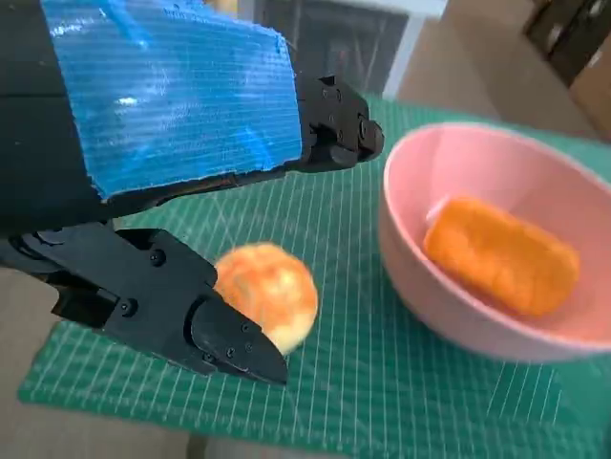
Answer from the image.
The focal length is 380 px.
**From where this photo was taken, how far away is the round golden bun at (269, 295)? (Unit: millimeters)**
221 mm.

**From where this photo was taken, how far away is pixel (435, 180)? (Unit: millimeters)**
327 mm.

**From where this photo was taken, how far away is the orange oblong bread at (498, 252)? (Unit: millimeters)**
258 mm.

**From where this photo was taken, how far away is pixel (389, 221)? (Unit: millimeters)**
221 mm.

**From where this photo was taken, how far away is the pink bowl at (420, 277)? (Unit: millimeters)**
208 mm.

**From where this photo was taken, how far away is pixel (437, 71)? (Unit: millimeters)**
1935 mm.

